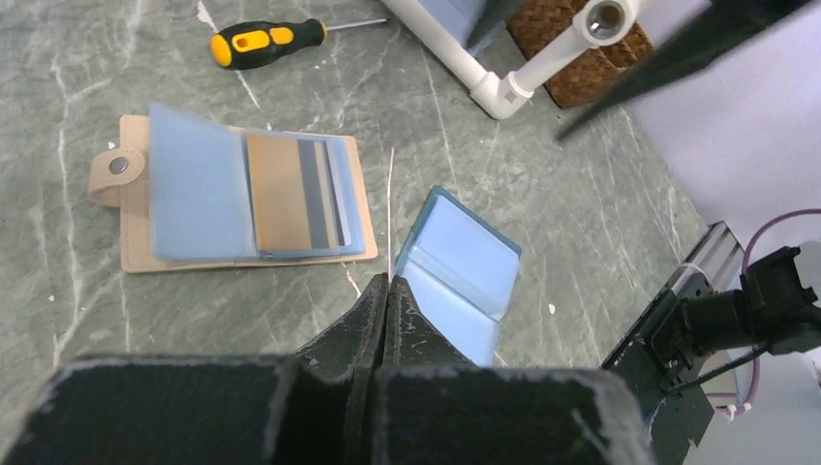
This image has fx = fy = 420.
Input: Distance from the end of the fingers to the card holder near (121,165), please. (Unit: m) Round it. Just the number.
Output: 0.17
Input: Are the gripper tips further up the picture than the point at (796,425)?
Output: yes
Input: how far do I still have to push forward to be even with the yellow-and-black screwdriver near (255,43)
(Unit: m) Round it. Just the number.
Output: 0.22
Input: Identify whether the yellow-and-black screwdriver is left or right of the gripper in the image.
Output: left
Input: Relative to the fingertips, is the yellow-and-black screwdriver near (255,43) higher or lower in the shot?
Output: higher
